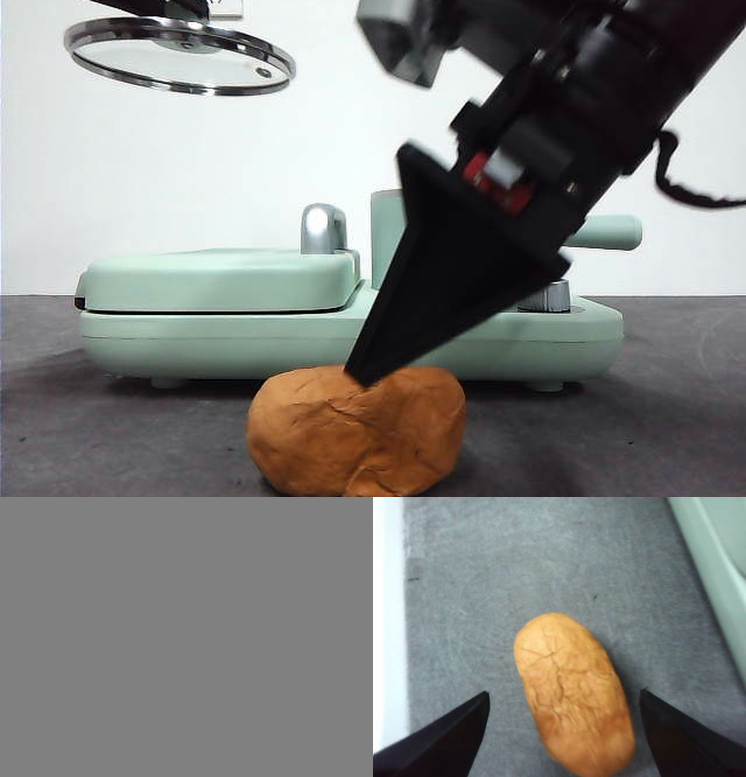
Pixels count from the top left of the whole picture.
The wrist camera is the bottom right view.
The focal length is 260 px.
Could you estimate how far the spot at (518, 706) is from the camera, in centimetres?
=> 17.4 centimetres
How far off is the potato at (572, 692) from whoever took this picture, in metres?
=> 0.130 metres
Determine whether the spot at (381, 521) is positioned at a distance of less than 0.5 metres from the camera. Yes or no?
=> yes
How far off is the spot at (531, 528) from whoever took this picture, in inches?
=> 8.5 inches
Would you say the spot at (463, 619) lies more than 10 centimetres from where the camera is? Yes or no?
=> yes
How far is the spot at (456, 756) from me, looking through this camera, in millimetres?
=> 93 millimetres
